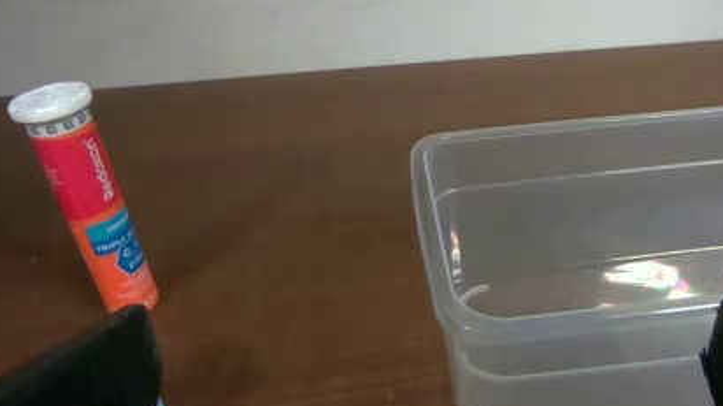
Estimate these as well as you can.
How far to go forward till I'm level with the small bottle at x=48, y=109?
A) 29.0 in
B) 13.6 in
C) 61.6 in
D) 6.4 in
D)
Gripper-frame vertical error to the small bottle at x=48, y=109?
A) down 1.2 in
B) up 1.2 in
A)
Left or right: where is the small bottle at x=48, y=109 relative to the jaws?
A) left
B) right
A)
